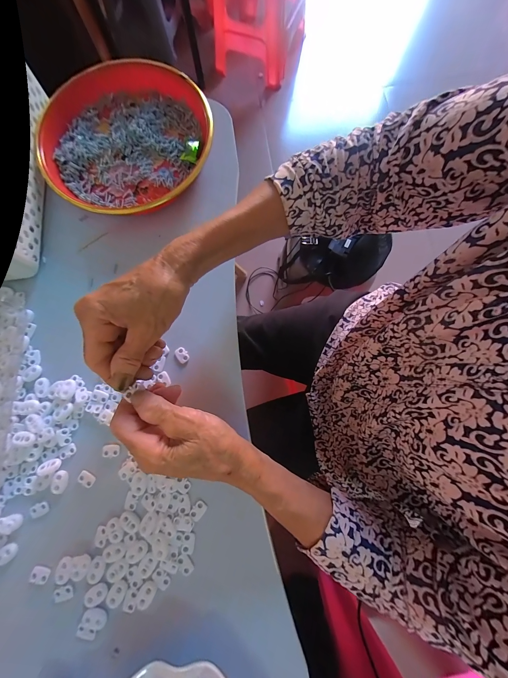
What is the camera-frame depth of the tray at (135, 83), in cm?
32.7
